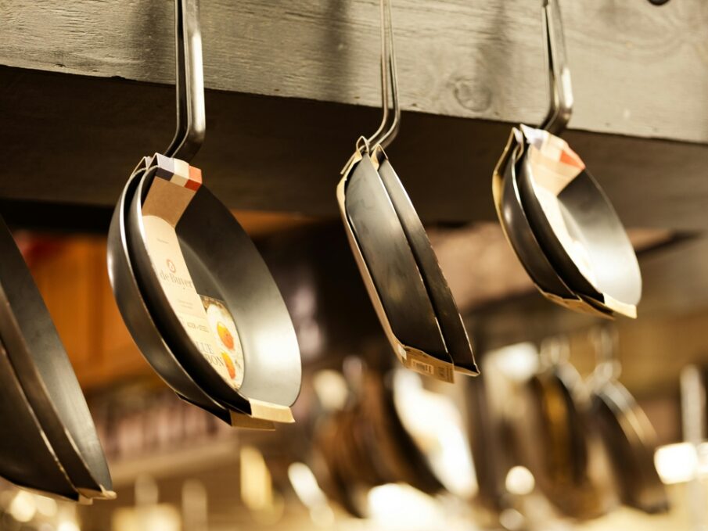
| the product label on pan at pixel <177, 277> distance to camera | 141.7 centimetres |
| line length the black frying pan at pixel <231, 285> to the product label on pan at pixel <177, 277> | 9.9 centimetres |
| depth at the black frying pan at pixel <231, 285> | 151.0 centimetres |
